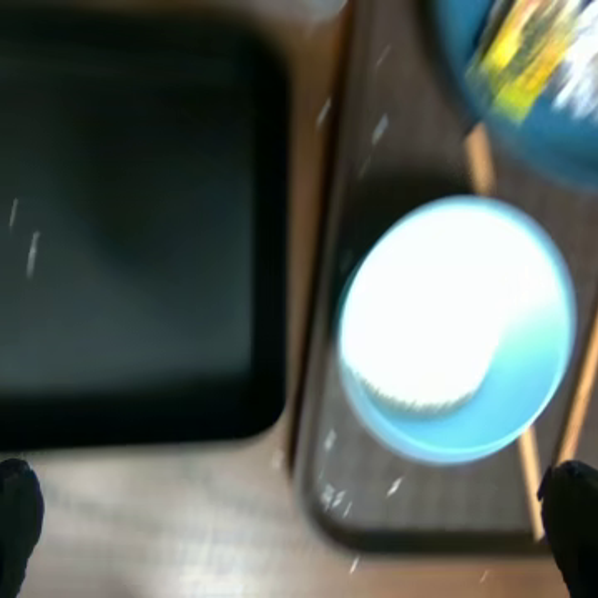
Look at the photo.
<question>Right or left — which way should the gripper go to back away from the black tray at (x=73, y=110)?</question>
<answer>right</answer>
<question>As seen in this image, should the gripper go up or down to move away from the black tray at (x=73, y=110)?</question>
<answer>down</answer>
